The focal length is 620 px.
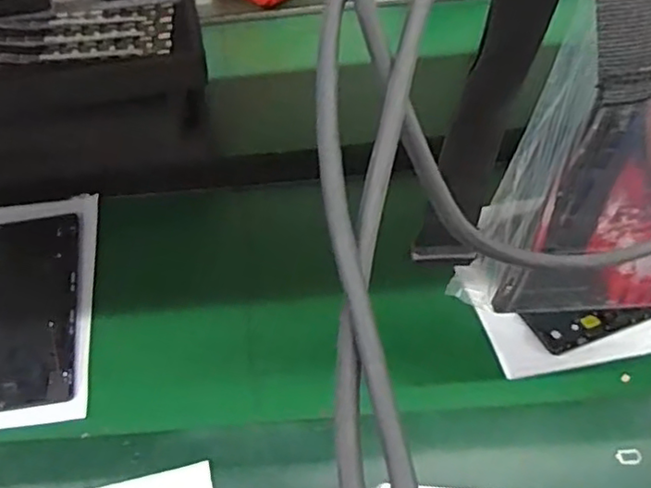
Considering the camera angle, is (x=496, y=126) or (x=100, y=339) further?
(x=100, y=339)

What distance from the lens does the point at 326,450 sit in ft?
1.671

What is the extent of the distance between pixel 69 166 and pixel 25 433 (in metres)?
0.336

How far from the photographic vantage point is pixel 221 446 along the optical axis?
0.504m

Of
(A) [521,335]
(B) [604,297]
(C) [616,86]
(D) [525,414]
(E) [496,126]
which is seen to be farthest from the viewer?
(A) [521,335]

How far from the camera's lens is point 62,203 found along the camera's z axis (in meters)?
0.672

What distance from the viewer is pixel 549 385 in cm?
56.4

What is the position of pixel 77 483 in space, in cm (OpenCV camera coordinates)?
(-20.6, 19.9, 47.1)

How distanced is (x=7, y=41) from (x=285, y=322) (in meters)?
0.478

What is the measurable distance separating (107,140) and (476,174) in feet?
1.719

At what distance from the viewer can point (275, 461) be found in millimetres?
498

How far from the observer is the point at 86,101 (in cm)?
70.5

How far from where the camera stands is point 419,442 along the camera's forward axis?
51.1 cm

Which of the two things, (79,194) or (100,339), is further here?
(79,194)

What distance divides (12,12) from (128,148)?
0.799 ft

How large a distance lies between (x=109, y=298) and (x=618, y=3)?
0.518 m

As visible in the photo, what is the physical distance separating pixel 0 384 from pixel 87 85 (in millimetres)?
363

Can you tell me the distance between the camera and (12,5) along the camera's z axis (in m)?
0.755

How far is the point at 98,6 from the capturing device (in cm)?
77.4

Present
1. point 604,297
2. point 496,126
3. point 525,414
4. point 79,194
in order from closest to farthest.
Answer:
1. point 496,126
2. point 604,297
3. point 525,414
4. point 79,194

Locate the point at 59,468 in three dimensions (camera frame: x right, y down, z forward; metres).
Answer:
(-0.223, 0.188, 0.476)

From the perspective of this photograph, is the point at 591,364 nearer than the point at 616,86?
No

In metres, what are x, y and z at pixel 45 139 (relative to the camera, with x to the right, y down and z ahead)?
(-0.330, -0.123, 0.691)
